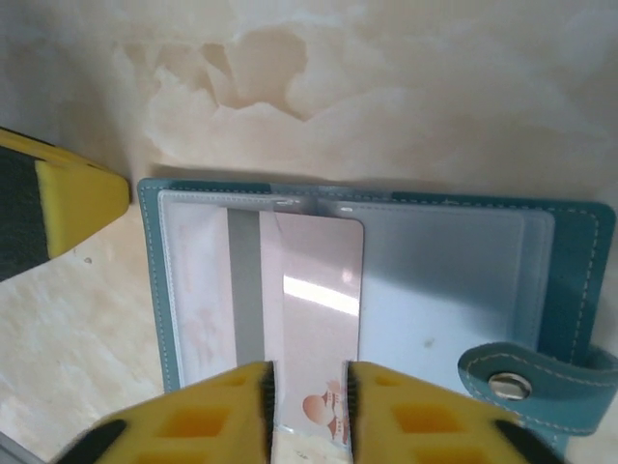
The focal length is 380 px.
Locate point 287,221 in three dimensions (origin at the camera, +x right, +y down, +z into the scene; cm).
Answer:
(-0.8, -0.5, 13.5)

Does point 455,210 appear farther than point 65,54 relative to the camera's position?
No

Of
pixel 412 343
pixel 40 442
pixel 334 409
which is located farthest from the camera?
pixel 40 442

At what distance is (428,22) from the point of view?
10.5cm

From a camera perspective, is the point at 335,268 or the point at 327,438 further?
the point at 327,438

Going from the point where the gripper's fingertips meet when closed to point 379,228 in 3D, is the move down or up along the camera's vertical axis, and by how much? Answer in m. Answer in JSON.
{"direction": "up", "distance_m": 0.038}

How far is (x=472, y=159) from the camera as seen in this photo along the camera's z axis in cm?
11.0

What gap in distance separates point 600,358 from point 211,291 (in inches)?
5.32

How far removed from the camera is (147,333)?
0.610 ft

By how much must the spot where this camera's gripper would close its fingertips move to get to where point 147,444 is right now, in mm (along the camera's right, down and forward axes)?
(-25, -4, -36)

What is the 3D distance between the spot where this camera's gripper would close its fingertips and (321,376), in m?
0.06

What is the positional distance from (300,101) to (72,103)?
0.354ft

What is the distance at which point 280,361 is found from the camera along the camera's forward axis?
15.5cm

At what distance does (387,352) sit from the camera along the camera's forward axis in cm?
13.6

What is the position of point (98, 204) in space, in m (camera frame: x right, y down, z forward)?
(-0.083, -0.012, 0.148)

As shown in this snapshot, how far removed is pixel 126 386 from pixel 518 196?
20.7cm

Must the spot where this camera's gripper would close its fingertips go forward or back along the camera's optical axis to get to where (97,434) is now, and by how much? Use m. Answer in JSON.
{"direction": "back", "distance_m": 0.034}

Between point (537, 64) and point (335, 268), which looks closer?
point (537, 64)

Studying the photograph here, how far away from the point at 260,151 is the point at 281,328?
2.67 inches

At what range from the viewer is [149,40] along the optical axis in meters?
0.14

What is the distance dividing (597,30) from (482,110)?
3.0 cm

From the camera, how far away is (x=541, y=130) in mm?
102

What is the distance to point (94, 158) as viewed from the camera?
16.7 centimetres

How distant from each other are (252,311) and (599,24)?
0.14 metres

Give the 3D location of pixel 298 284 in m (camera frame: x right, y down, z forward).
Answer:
(-0.004, 0.018, 0.140)

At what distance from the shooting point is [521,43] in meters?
0.10

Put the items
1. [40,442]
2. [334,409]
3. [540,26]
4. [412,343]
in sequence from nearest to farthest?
[540,26] < [412,343] < [334,409] < [40,442]
